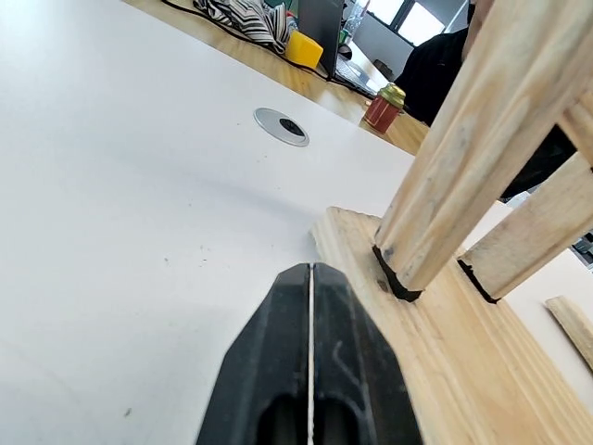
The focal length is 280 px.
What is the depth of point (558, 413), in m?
0.140
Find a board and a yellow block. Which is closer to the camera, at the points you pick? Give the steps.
Board: pixel (445, 371), depth ≈ 12.0 cm
Yellow block: pixel (306, 48), depth ≈ 52.9 cm
Depths: 12.0 < 52.9
Answer: board
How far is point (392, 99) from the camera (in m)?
0.490
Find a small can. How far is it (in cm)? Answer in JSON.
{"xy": [382, 96], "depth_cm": 49.6}
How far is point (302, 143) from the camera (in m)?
0.288
